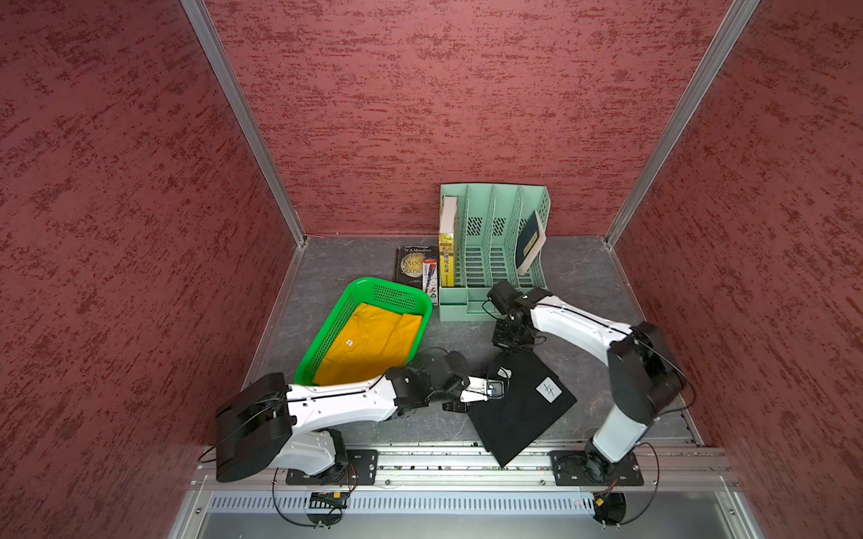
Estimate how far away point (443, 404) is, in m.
0.723
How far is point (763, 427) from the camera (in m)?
0.682
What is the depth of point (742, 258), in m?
0.732
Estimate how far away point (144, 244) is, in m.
0.614
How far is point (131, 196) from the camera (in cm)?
58.6
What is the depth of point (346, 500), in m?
0.737
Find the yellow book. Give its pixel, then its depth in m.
(447, 231), 0.871 m
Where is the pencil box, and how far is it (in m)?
(430, 267), 1.093 m
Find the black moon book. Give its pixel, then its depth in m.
(409, 258), 1.140 m
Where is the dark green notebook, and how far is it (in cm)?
(529, 241), 104.2 cm
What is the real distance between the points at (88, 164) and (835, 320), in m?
1.261
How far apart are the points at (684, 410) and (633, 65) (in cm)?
92.1
